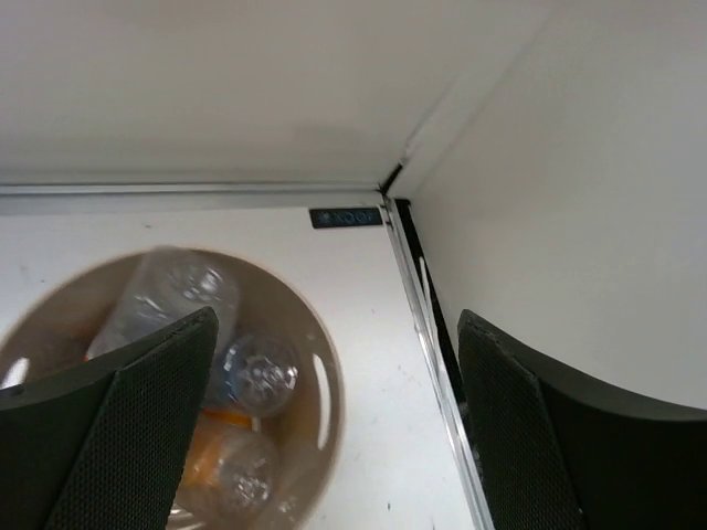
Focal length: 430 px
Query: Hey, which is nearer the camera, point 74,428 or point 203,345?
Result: point 74,428
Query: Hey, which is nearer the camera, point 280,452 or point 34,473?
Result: point 34,473
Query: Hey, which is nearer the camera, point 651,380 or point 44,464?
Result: point 44,464
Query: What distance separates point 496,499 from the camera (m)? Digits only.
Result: 0.108
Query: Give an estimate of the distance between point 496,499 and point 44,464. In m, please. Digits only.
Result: 0.098
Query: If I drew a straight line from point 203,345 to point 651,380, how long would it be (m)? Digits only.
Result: 0.397
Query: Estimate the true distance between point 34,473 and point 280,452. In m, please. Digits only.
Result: 0.284
